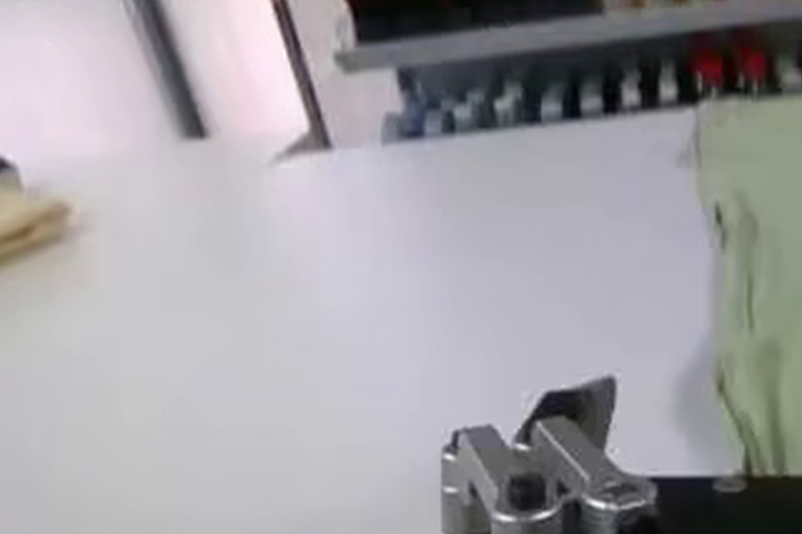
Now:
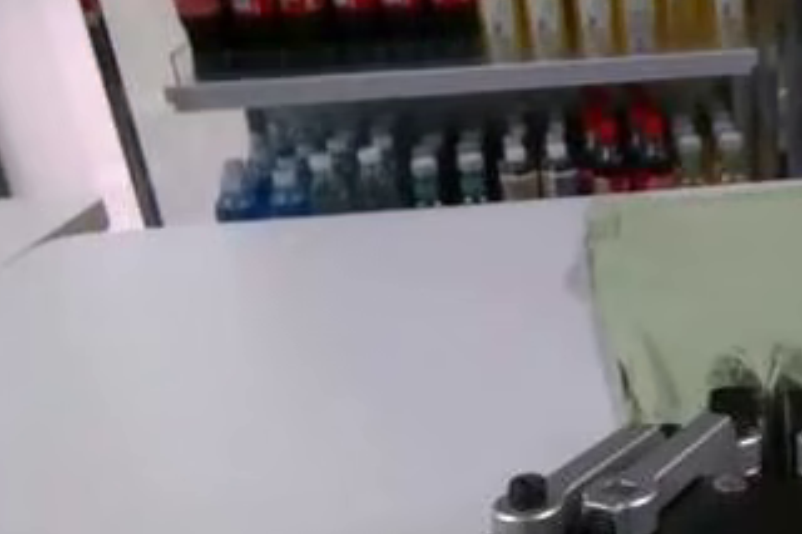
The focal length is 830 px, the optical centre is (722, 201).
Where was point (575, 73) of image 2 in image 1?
[682, 20]
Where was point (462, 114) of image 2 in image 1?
[583, 64]
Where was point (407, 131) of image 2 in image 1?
[535, 82]
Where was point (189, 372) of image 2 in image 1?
[396, 237]
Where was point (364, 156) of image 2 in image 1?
[500, 106]
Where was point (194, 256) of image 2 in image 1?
[386, 165]
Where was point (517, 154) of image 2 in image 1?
[633, 97]
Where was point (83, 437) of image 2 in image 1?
[334, 275]
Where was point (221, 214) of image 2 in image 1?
hidden
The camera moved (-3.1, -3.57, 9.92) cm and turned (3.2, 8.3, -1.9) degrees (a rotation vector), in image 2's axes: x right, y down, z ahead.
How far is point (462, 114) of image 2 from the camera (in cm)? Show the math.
Same point in image 1: (583, 64)
Lens distortion: small
With the camera's turn undone = (583, 64) rotated by (-3.2, -8.3, 1.9) degrees = (461, 101)
Disparity in y = 101 - 114 = -13 px
Pixels from centre = 101 - 201 = -100 px
Depth = (focal length × move down - pixels from centre × move ahead) / disparity = (830 × (-3.57) - (-100) × 9.92) / (-13) = (-2963.1 - (-992)) / (-13) = -1971.1 / (-13) = 151.6 cm
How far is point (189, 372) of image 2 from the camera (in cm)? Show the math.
Same point in image 1: (396, 237)
Lens distortion: small
With the camera's turn undone = (396, 237) rotated by (-3.2, -8.3, 1.9) degrees = (244, 274)
Disparity in y = 274 - 372 = -98 px
Pixels from centre = 274 - 201 = 73 px
Depth = (focal length × move down - pixels from centre × move ahead) / disparity = (830 × (-3.57) - 73 × 9.92) / (-98) = (-2963.1 - 724.16) / (-98) = -3687.26 / (-98) = 37.6 cm
